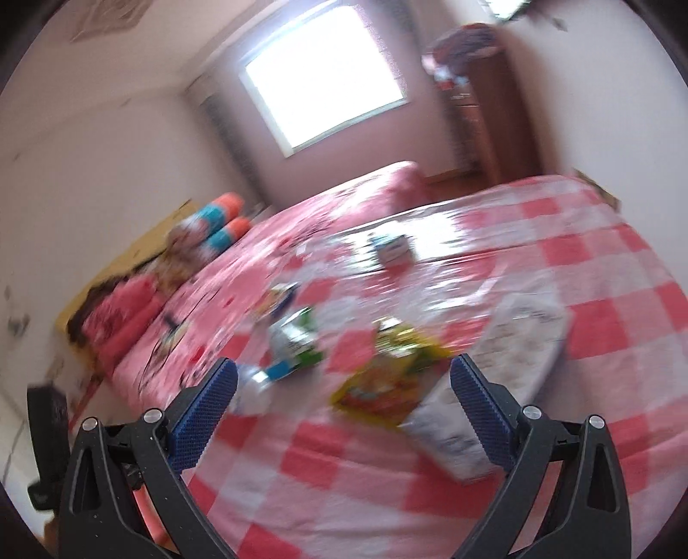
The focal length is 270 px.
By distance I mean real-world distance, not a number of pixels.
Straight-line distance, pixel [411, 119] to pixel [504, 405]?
Somewhere around 2.66 meters.
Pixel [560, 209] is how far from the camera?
The depth is 0.26 meters.
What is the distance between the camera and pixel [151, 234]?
Looks like 1.94 meters.
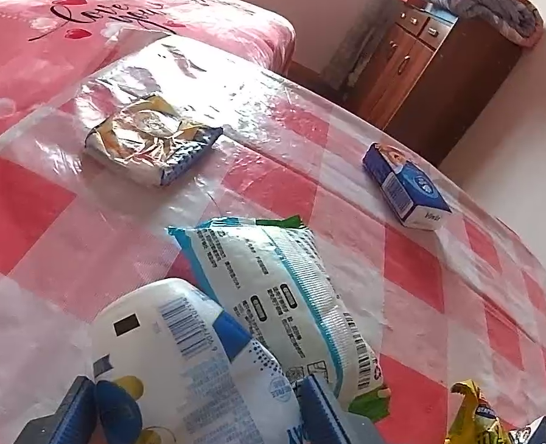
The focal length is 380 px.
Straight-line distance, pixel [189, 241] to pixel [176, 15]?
Somewhere around 0.85 meters.
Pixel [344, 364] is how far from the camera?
The depth is 0.12 meters.
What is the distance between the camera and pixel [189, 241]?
Looks like 0.15 meters.
